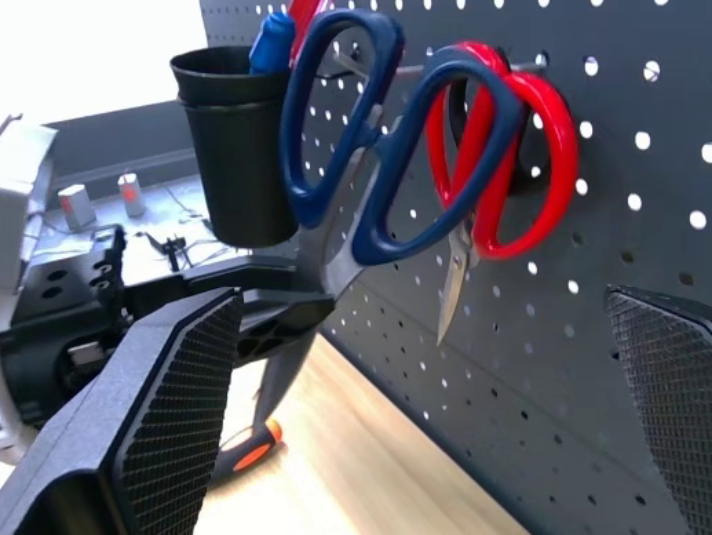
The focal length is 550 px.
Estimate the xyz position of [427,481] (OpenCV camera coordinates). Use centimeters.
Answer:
(5.1, 15.1, 38.5)

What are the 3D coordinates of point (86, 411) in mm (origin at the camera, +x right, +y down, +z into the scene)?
(-33, 18, 68)

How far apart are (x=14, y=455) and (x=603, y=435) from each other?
0.241 metres

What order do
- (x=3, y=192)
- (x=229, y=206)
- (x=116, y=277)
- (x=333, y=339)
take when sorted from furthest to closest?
(x=333, y=339), (x=229, y=206), (x=116, y=277), (x=3, y=192)

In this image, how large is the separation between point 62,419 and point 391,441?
14.78 inches

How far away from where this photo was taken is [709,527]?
0.075 metres

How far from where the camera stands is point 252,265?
0.753ft

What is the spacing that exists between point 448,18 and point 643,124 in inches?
4.05

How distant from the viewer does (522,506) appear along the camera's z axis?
345mm

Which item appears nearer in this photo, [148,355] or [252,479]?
[148,355]

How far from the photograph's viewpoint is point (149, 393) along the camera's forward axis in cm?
7.0

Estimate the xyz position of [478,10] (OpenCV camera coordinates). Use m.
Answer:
(0.051, -0.108, 0.223)

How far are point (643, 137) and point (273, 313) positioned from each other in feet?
0.472

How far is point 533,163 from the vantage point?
219mm

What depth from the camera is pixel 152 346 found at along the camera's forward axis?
0.077 m

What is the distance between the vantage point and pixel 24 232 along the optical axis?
0.517 feet

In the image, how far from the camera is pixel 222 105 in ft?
0.773

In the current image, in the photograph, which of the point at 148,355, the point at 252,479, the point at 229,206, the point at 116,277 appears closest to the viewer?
the point at 148,355

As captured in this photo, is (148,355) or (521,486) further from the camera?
(521,486)

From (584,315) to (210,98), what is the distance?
18.8 centimetres

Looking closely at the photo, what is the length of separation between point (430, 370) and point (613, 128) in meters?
0.234

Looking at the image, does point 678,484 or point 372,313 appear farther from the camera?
point 372,313

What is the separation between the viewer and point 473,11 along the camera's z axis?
0.226 metres
